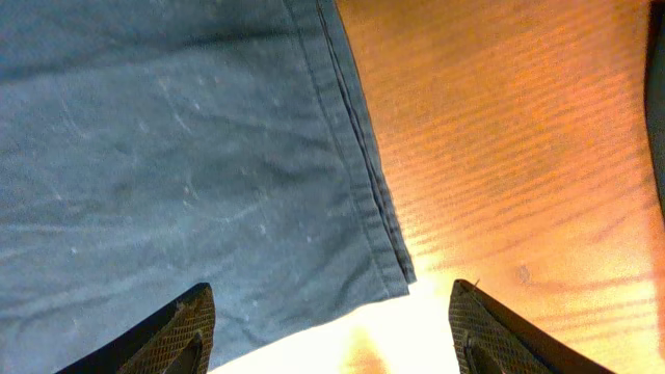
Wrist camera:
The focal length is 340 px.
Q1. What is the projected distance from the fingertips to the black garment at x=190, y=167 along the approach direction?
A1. 0.090 meters.

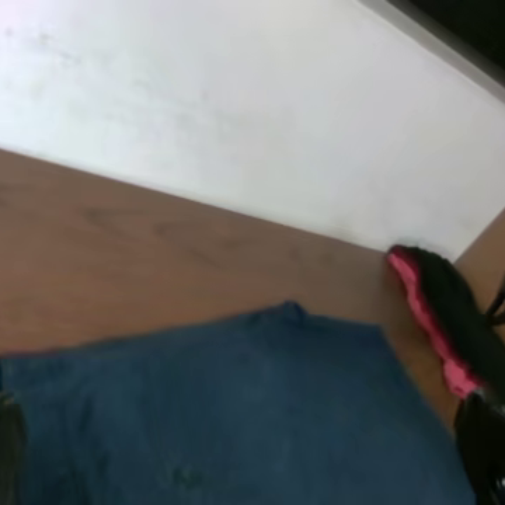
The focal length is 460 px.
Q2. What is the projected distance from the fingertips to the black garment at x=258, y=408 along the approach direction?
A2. 0.260 meters.

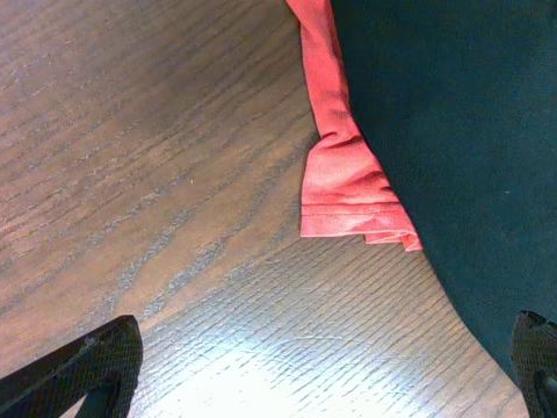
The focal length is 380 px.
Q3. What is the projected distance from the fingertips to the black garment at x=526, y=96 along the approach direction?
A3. 0.177 meters.

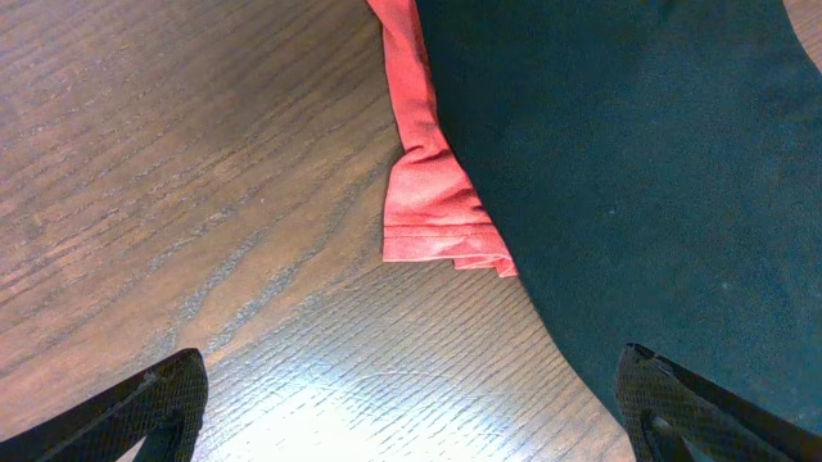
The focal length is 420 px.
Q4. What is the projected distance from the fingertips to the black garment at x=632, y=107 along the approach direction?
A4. 0.176 meters.

